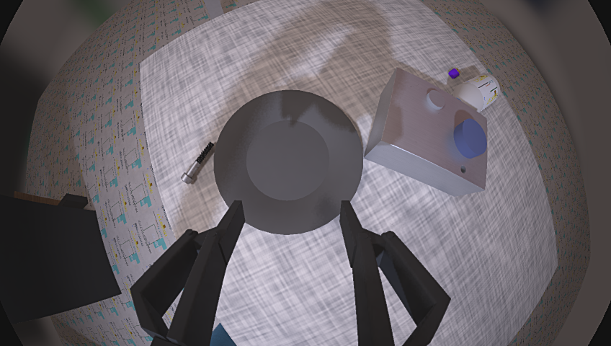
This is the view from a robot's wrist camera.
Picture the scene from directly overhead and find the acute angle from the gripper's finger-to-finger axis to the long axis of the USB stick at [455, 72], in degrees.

34 deg.

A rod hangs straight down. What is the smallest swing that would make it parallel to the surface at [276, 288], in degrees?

90 deg.

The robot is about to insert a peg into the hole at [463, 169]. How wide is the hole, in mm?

10 mm.

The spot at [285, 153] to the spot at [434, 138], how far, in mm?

184 mm.

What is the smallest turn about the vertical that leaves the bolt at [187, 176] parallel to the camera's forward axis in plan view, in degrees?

32 deg.

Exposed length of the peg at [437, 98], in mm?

6 mm.

